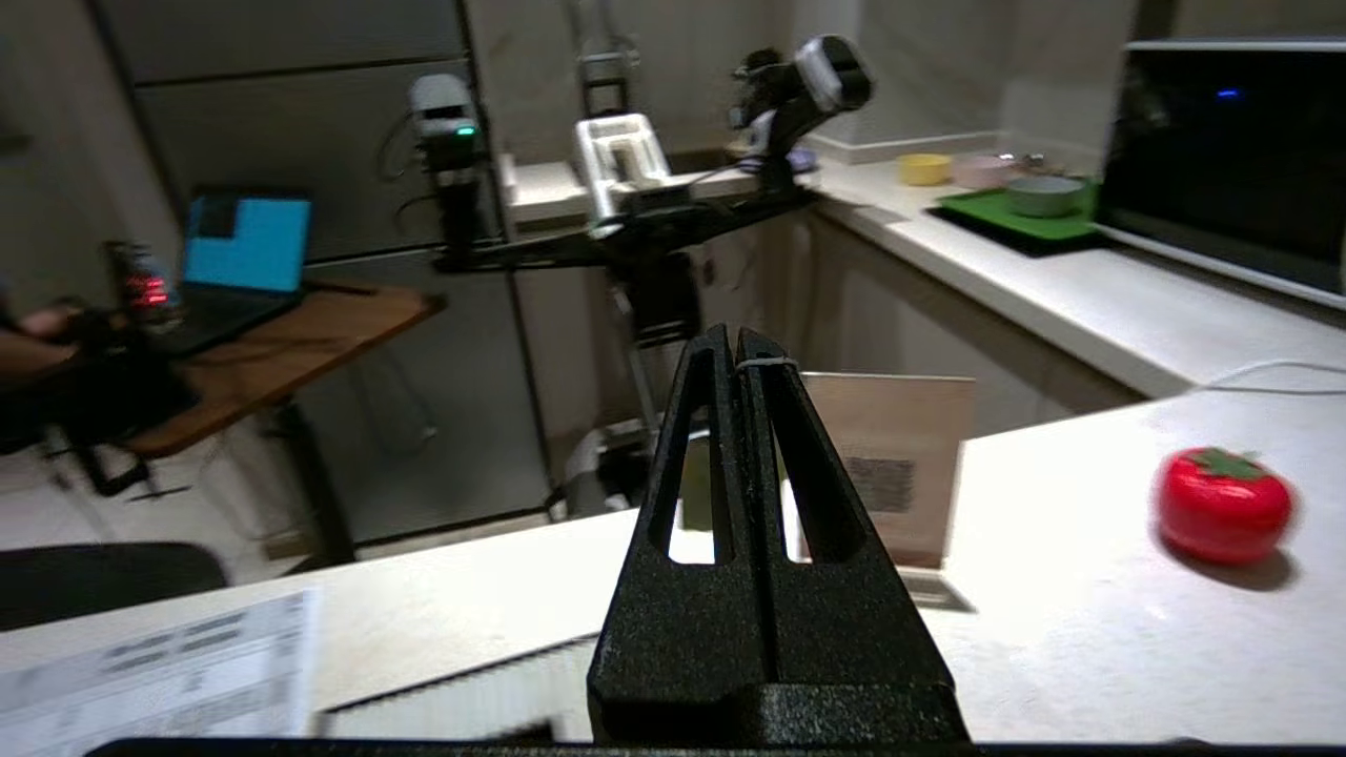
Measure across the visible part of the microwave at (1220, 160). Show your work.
Real size ≈ 27.4 cm
Edge pixels: (1220, 41), (1220, 271)
Size in pixels = 271 - 41 = 230 px
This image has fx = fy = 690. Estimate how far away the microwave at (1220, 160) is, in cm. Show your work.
Distance = focal length * real size / size in pixels = 690 * 27.4 / 230 = 82.2 cm
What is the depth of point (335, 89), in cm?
138.3
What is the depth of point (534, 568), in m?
0.524
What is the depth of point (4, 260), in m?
2.328
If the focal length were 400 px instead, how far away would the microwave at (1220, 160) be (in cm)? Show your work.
Distance = focal length * real size / size in pixels = 400 * 27.4 / 230 = 47.7 cm
